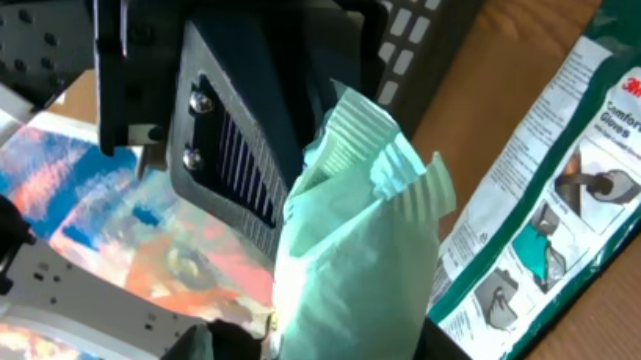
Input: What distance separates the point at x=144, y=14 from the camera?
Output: about 5.6 in
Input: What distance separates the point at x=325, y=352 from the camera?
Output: about 3.0 in
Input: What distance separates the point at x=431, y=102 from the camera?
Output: about 22.2 in
